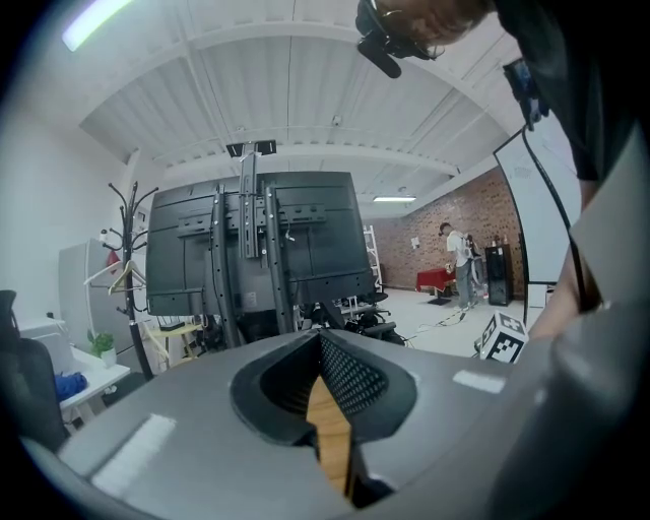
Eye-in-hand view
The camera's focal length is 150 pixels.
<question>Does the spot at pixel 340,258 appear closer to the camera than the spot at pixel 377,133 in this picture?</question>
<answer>yes</answer>
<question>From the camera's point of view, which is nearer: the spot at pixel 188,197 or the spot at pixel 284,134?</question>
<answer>the spot at pixel 188,197</answer>
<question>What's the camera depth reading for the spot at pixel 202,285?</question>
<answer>53.3 centimeters</answer>
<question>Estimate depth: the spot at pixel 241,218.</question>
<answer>54.0 centimeters</answer>
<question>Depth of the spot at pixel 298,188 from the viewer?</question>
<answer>68.1 centimeters</answer>
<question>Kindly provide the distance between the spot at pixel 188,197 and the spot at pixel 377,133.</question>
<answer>224.6 centimeters</answer>
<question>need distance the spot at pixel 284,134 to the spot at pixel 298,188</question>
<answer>151.6 centimeters</answer>
